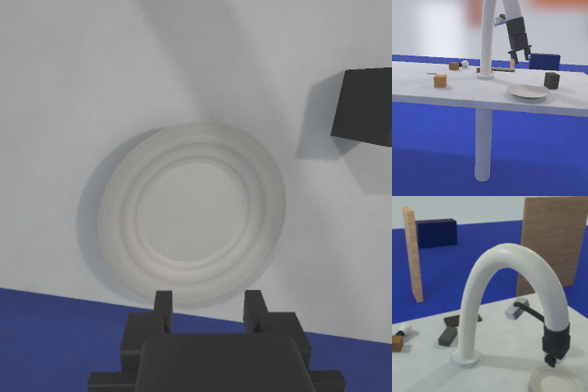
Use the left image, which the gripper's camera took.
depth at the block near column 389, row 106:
24.7 cm
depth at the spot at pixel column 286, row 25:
26.1 cm
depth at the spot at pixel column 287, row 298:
34.9 cm
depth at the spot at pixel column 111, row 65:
23.1 cm
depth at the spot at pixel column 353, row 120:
27.8 cm
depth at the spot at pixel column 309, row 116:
29.2 cm
